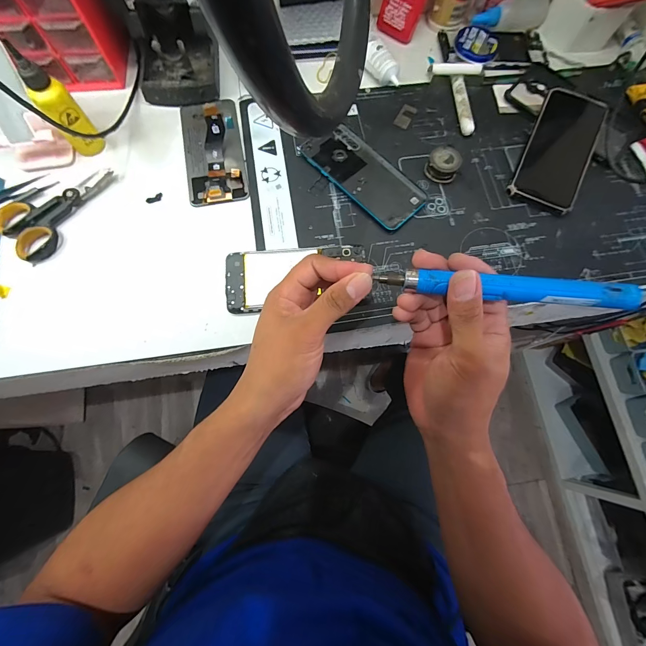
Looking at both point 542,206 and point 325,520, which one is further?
point 542,206

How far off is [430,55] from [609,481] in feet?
4.059

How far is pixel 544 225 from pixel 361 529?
417 millimetres

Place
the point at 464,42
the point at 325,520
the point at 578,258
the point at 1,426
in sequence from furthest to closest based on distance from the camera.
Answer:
the point at 1,426 > the point at 464,42 > the point at 578,258 > the point at 325,520

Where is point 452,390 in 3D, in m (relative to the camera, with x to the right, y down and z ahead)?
(0.094, 0.049, 0.236)

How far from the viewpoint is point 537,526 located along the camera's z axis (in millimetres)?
1004

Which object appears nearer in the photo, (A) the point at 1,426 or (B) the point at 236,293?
(B) the point at 236,293

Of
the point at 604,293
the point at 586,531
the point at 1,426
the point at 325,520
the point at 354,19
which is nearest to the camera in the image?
the point at 354,19

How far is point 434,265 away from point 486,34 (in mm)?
465

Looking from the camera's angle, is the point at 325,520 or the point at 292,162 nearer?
the point at 325,520

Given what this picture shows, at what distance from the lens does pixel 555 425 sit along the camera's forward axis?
42.07 inches

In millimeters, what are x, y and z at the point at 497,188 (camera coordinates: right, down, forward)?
(223, -172, 415)

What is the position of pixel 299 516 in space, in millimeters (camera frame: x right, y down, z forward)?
(-25, 208, 347)

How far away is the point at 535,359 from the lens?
1097mm

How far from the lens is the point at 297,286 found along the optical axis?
0.261 meters

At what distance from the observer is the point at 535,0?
48.3 cm

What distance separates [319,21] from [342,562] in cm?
65.3

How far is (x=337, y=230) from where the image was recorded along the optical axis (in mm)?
390

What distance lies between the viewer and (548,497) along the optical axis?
1.031 meters

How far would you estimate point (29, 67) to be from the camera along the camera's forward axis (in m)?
0.317

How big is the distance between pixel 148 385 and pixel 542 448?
4.260 feet

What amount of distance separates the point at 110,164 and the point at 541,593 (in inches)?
24.57

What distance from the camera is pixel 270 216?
389 millimetres
